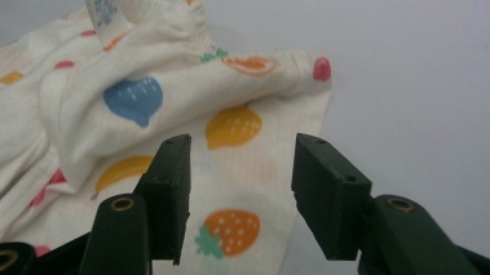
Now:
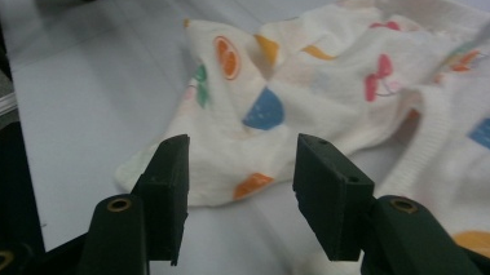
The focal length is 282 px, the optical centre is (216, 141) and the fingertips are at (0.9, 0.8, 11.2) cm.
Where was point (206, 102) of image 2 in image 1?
out of view
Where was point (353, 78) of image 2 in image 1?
[18, 95]
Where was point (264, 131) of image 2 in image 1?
out of view
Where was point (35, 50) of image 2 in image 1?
out of view
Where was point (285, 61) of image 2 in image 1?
out of view
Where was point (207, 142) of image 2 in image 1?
out of view
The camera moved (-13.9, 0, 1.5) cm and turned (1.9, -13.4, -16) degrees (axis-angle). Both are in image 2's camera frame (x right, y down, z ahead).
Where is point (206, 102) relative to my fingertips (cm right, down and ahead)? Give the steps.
Match in image 1: out of view, so can't triangulate
Depth ≈ 17.3 cm
Right of the camera = (x - centre x) × depth / focal length = (206 - 216) × 17.3 / 282 = -0.6 cm
Down from the camera = (y - centre y) × depth / focal length = (102 - 141) × 17.3 / 282 = -2.4 cm
From the fingertips = (right, down, depth) - fingertips = (-0.6, -2.4, 17.3) - (0.9, 0.8, 11.2) = (-1.5, -3.2, 6.1) cm
Between the fingers? no
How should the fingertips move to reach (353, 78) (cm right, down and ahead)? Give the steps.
Match in image 1: (18, 95)
Lens distortion: small
Without the rotation = (18, 95) rotated by (-1.9, 13.4, 16) degrees = (120, 71)
Parallax in x = 120 - 353 = -233 px
Pixels from centre = 120 - 216 = -96 px
Depth = (focal length × move right - pixels from centre × move ahead) / parallax = (282 × (-13.9) - (-96) × 1.5) / (-233) = (-3919.8 - (-144)) / (-233) = -3775.8 / (-233) = 16.2 cm
Right of the camera ≈ 8.0 cm
Down from the camera ≈ -3.7 cm
From the fingertips = (right, down, depth) - fingertips = (8.0, -3.7, 16.2) - (0.9, 0.8, 11.2) = (7.1, -4.5, 5.0) cm
Between the fingers? no
